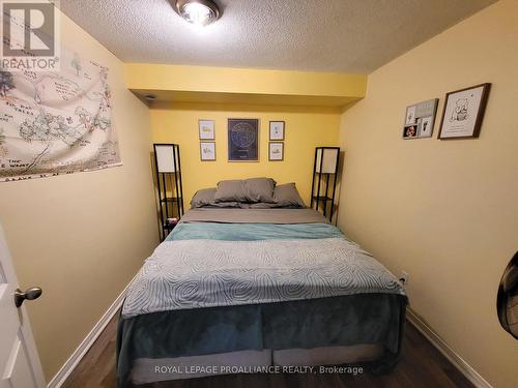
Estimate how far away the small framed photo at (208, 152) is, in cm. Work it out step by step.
Opposite edges: (207, 141), (207, 161)
True span ≈ 27.5 cm
Span in pixels = 161 - 141 = 20 px
Focal length ≈ 190 px
Depth = focal length × true span / span in pixels = 190 × 27.5 / 20 = 261.2 cm
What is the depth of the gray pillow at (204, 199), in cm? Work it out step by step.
Opposite edges: (191, 208), (216, 188)
True span ≈ 40.7 cm
Span in pixels = √((216 - 191)² + (208 - 188)²) = 32 px
Depth = focal length × true span / span in pixels = 190 × 40.7 / 32 = 241.7 cm
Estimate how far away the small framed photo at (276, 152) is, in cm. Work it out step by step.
Opposite edges: (275, 141), (275, 161)
True span ≈ 28.4 cm
Span in pixels = 161 - 141 = 20 px
Depth = focal length × true span / span in pixels = 190 × 28.4 / 20 = 269.8 cm
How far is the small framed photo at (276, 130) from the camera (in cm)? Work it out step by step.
Opposite edges: (276, 120), (276, 140)
True span ≈ 28.1 cm
Span in pixels = 140 - 120 = 20 px
Depth = focal length × true span / span in pixels = 190 × 28.1 / 20 = 266.9 cm
